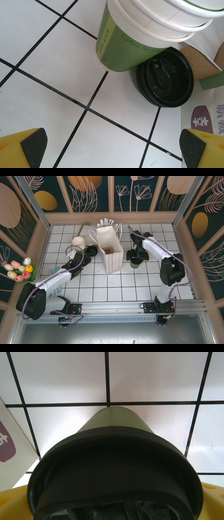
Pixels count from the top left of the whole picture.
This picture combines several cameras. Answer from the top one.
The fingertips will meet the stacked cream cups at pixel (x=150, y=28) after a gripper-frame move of 3 cm right, 6 cm up and 4 cm forward.
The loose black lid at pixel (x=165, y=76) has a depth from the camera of 21 cm.
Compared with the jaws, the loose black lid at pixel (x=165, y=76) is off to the right.
